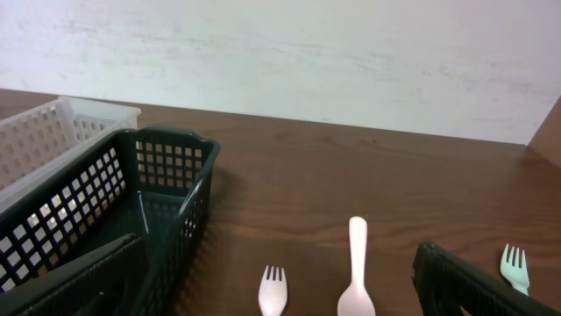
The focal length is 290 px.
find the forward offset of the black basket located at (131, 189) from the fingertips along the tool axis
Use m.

About 0.232 metres

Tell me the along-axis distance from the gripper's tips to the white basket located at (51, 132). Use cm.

About 27.1 centimetres

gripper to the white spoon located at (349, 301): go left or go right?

Right

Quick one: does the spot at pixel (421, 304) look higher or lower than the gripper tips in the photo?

Lower

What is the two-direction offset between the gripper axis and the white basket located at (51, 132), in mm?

Left: 296 millimetres, down: 51 millimetres

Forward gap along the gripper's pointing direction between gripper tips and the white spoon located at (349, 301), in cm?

About 11.2 centimetres

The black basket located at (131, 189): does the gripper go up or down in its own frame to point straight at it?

Down

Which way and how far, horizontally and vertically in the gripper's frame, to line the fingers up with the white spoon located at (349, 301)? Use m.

Right: 0.066 metres, down: 0.160 metres

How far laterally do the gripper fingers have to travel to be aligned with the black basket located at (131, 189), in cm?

Left: 18.4 centimetres

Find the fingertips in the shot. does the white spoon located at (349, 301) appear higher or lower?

Lower

